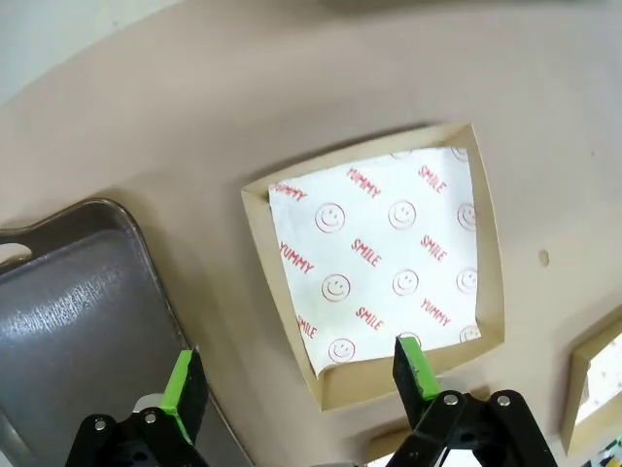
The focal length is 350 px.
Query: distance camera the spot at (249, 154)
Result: 20.2 centimetres
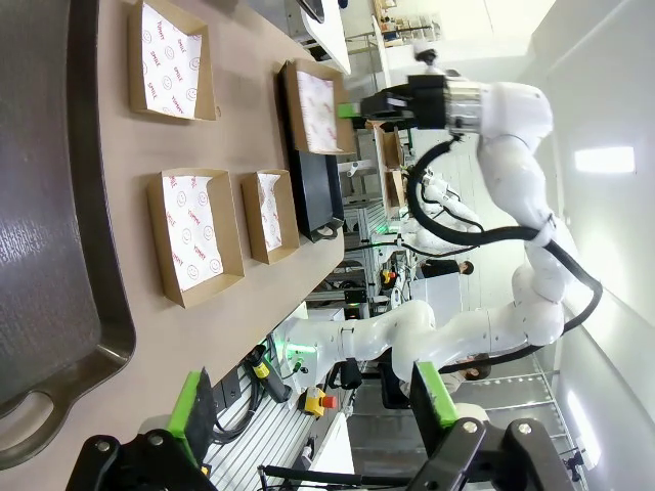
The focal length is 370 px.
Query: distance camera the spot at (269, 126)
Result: 68.1 centimetres
